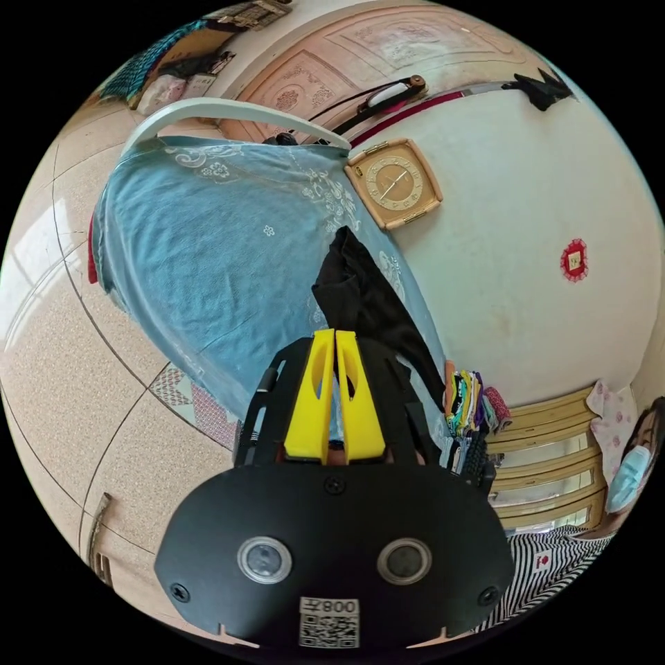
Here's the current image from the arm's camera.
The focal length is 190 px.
Between the spot at pixel (x=427, y=391) and the spot at pixel (x=445, y=425), which is further from where the shot was taken? Answer in a sentence.
The spot at pixel (x=445, y=425) is deeper.
am i right that the spot at pixel (x=226, y=296) is further from camera than the spot at pixel (x=276, y=194)
no
When you look at this picture and think about how far things are from the camera, which would you say is nearer, the spot at pixel (x=194, y=422) or the spot at pixel (x=287, y=311)? Tell me briefly.
Going with the spot at pixel (x=287, y=311).
Give an estimate of the distance between the spot at pixel (x=194, y=422) and the spot at pixel (x=427, y=391). A rough figure will do. Tell me briefly.
105 cm
What's the depth of the spot at pixel (x=219, y=200) in this frame? A rough figure will do. Tell me briefly.
Depth: 25 cm.
What's the distance between the spot at pixel (x=276, y=194) and the spot at pixel (x=226, y=296)? A rough figure will do. Tell me briefly.
About 29 cm, straight-line.
